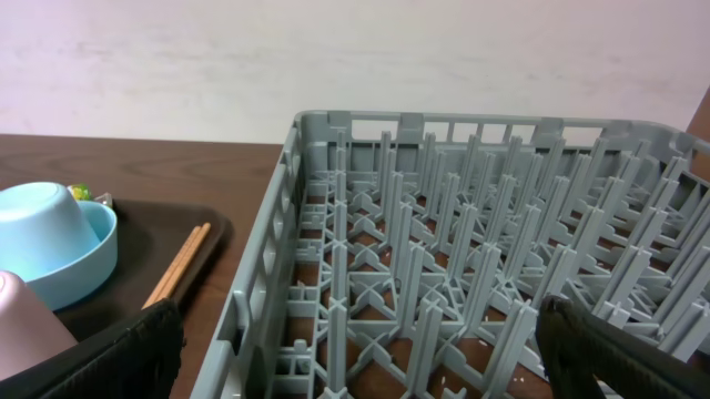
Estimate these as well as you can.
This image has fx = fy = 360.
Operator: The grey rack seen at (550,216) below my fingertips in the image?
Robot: no
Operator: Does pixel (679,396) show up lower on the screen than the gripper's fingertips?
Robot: yes
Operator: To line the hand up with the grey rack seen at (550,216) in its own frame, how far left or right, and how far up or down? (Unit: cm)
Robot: right: 21.2 and down: 10.7
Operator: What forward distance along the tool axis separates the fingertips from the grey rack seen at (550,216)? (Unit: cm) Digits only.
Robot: 27.2
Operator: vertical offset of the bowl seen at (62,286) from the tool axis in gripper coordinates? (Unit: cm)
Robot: down: 11.2
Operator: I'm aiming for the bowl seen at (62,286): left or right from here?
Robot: left
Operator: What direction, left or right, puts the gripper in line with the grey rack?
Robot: right
